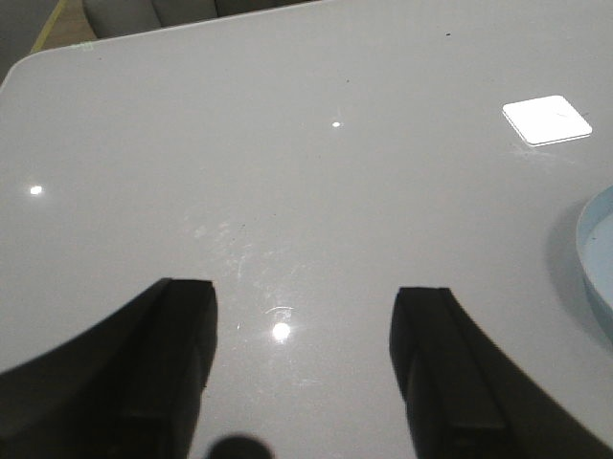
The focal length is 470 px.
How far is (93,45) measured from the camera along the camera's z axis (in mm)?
735

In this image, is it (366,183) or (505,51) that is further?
(505,51)

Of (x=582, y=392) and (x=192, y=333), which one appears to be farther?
(x=582, y=392)

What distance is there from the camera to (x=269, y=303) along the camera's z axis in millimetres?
369

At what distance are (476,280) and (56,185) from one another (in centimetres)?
42.7

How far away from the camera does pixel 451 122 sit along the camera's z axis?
0.500m

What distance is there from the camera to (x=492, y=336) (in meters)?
0.330

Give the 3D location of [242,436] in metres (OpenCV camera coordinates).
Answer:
(-0.041, 0.146, 0.302)

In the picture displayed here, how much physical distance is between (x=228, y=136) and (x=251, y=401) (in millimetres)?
304

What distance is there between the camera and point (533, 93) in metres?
0.519

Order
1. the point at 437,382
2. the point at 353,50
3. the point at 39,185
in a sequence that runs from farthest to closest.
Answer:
1. the point at 353,50
2. the point at 39,185
3. the point at 437,382

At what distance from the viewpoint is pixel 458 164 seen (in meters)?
0.453

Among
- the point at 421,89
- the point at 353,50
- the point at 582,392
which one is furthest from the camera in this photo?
the point at 353,50

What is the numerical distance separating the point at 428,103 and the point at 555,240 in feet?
0.710

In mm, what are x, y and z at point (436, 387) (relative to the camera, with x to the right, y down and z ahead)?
(22, 31, 81)

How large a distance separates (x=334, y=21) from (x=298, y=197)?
0.369m

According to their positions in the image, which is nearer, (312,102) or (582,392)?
(582,392)

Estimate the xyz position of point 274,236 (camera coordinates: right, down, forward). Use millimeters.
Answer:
(-29, 25, 417)

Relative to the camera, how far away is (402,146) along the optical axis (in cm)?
48.2

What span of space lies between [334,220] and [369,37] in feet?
1.123

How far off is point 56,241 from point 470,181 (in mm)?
390

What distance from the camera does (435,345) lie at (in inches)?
3.56

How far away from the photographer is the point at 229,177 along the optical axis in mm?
480
